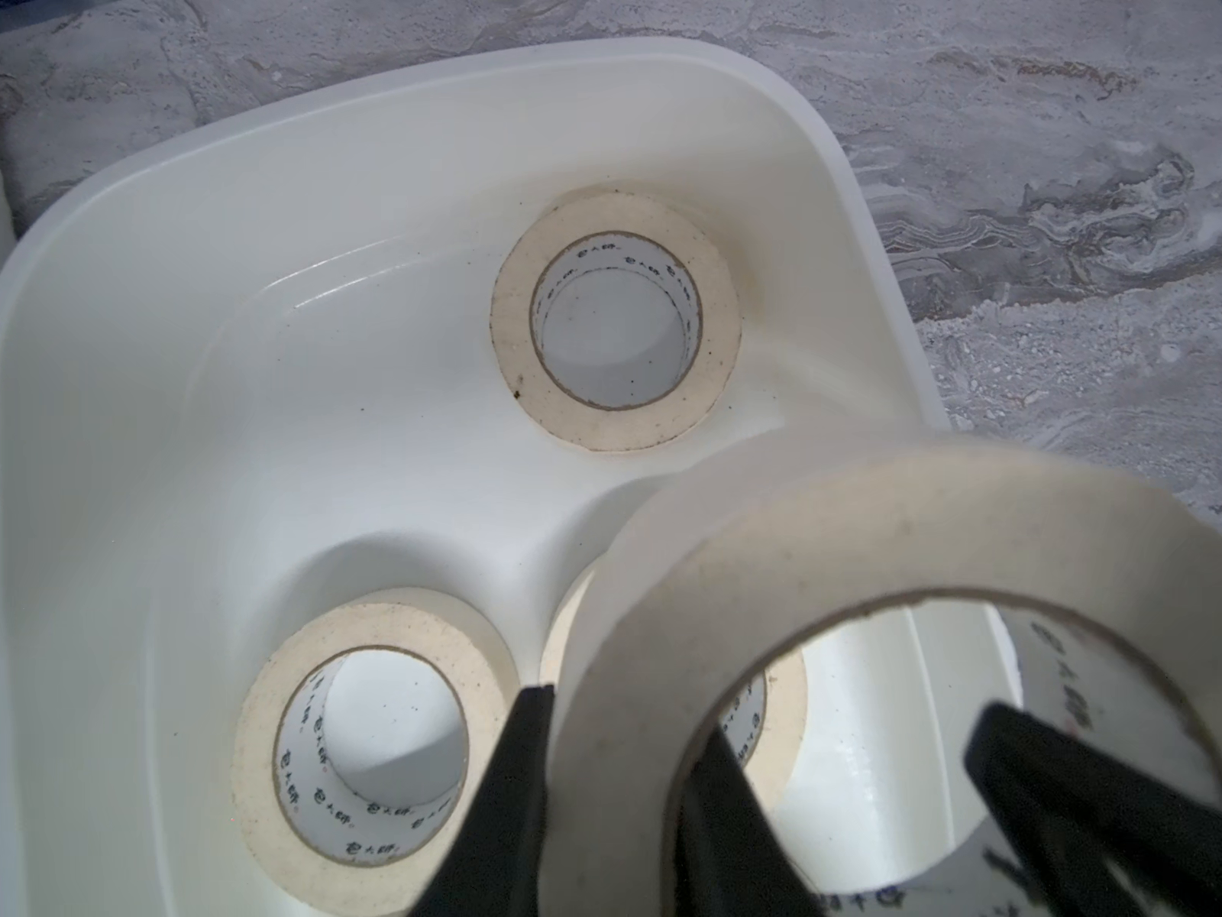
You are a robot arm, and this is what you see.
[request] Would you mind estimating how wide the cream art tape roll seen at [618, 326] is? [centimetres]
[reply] 11.4 cm
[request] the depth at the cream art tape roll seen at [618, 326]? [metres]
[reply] 0.276 m
